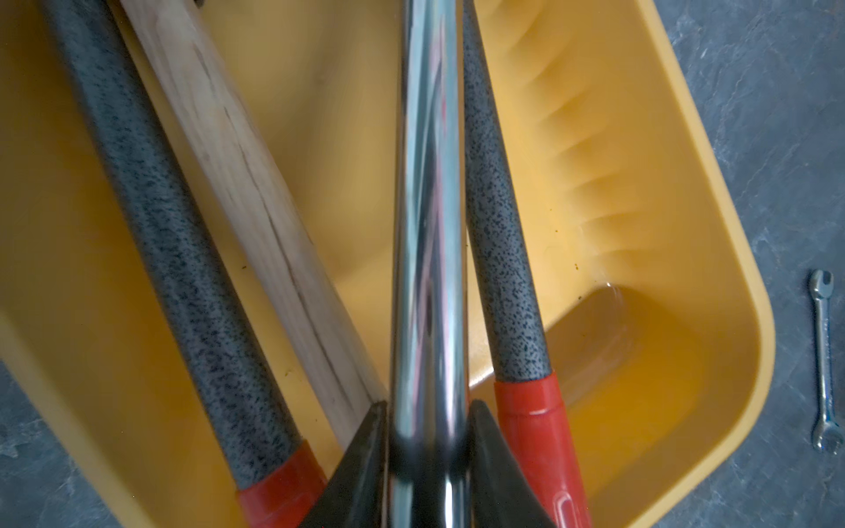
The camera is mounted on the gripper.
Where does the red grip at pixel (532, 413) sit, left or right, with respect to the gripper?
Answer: Right.
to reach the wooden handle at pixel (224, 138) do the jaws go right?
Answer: No.
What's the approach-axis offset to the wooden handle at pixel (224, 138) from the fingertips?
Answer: 6.1 centimetres.
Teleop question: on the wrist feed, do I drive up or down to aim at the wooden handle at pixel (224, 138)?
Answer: Up.
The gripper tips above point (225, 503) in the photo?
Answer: Yes.
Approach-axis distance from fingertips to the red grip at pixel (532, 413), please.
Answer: 0.9 centimetres.
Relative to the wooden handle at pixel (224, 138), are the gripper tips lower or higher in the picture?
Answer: Lower.
